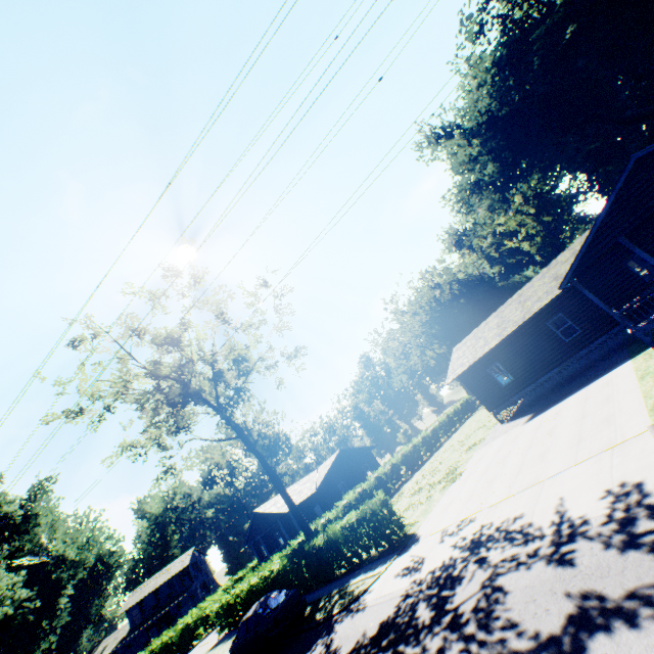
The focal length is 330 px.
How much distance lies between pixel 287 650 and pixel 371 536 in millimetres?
5724

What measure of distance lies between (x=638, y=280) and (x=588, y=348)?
4.54 meters

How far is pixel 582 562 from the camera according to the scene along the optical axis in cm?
588

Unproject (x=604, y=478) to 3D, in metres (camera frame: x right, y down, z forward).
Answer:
(6.60, 3.61, 7.78)

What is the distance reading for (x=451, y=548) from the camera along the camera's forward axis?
404 inches

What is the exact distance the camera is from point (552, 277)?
73.2ft

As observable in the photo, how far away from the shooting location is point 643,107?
38.1 m

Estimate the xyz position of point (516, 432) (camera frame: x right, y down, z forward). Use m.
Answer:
(10.63, 5.93, 18.34)

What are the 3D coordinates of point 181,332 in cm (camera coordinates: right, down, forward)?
(-1025, 40, 2302)

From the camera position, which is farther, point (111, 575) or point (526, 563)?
point (111, 575)

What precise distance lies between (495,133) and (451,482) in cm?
3876

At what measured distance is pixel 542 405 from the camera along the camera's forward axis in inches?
794

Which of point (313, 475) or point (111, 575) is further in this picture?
point (111, 575)

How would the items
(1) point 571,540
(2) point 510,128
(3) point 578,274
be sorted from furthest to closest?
(2) point 510,128
(3) point 578,274
(1) point 571,540

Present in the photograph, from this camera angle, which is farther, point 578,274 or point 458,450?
point 458,450

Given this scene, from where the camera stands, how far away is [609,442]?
9406mm

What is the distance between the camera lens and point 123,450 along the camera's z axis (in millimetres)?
24453

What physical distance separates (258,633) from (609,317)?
24232 mm

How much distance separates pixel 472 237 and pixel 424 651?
64299 mm

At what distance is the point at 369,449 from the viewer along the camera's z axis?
4425 centimetres

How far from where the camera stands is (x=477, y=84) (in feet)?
125

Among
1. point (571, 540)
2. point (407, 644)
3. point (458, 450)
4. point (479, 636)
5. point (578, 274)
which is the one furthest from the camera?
point (458, 450)

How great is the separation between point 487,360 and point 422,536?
564 inches
